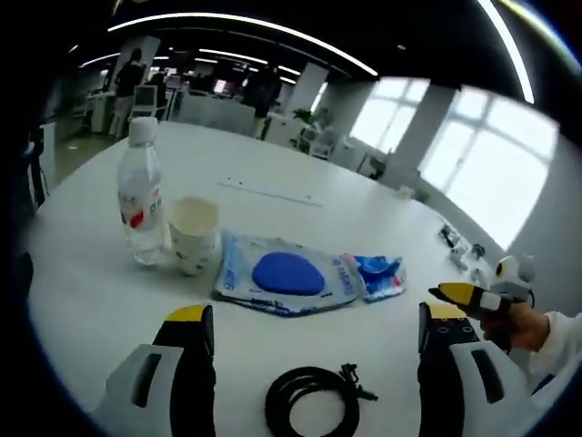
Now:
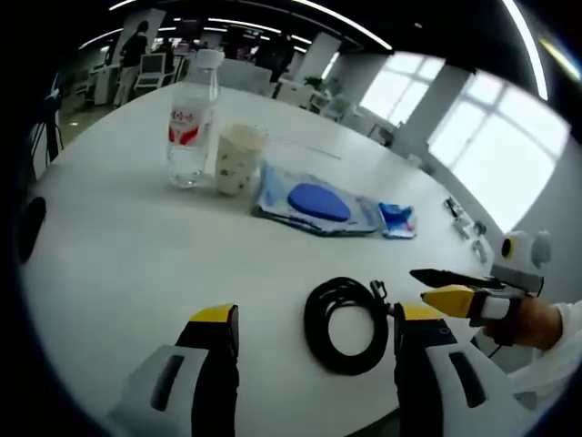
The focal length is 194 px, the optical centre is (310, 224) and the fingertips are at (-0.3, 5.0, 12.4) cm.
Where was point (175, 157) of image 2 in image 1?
[131, 237]
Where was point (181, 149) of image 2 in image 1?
[133, 232]
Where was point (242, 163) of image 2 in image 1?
[191, 249]
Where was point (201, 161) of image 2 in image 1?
[156, 240]
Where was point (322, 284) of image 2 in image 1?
[283, 374]
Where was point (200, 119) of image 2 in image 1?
[143, 202]
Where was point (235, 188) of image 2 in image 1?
[194, 269]
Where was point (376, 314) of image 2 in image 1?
[347, 397]
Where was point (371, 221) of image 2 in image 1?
[349, 289]
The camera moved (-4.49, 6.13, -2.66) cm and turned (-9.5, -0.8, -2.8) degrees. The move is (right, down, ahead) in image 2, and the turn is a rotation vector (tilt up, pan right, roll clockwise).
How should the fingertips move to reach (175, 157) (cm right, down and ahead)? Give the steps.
Match in image 1: (131, 237)
Lens distortion: too large to triangulate
Depth by eye ≈ 18.4 cm
Right of the camera ≈ -16.6 cm
Down from the camera ≈ -8.1 cm
From the fingertips = (right, down, depth) − fingertips = (-16.6, -8.1, 18.4) − (-0.3, 5.0, 12.4) = (-16.3, -13.1, 6.0) cm
Would closing now pinch that exact spot? no
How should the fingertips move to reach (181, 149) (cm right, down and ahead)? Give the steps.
Match in image 1: (133, 232)
Lens distortion: too large to triangulate
Depth by eye ≈ 17.7 cm
Right of the camera ≈ -15.1 cm
Down from the camera ≈ -8.7 cm
From the fingertips = (right, down, depth) − fingertips = (-15.1, -8.7, 17.7) − (-0.3, 5.0, 12.4) = (-14.8, -13.7, 5.3) cm
Would closing now pinch that exact spot? no
